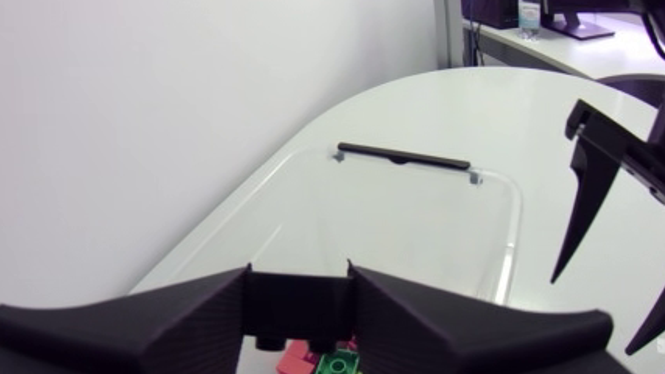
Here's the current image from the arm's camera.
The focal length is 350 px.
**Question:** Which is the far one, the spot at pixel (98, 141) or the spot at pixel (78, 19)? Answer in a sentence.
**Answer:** As for the spot at pixel (98, 141) and the spot at pixel (78, 19), the farther away is the spot at pixel (98, 141).

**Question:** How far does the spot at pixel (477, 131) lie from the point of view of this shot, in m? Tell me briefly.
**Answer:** The spot at pixel (477, 131) sits 0.606 meters from the camera.

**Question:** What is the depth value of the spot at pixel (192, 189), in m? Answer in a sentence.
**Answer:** The estimated depth of the spot at pixel (192, 189) from the camera is 0.520 meters.

